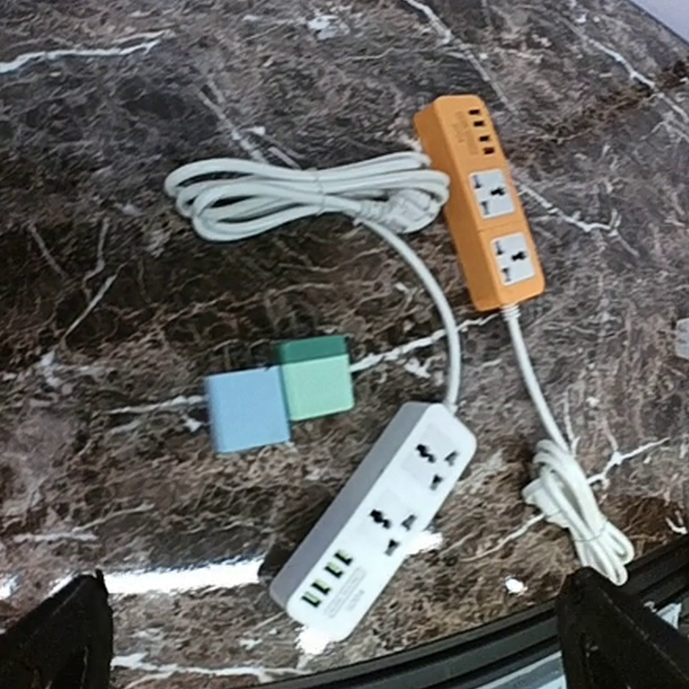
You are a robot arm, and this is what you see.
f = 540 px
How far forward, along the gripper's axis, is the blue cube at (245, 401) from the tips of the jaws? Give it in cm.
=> Roughly 18.1 centimeters.
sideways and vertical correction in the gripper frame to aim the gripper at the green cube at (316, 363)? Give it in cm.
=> Move the gripper 1.1 centimeters to the left and 5.6 centimeters down.
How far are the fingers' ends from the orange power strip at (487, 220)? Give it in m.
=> Around 0.318 meters, I'd say.
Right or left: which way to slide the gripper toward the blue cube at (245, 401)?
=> I'd say left.
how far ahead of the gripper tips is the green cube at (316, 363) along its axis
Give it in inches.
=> 8.1 inches along the approach axis.
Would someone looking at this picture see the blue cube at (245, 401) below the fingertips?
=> No.
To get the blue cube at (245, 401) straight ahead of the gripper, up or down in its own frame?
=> In the gripper's own frame, the vertical direction toward the blue cube at (245, 401) is down.
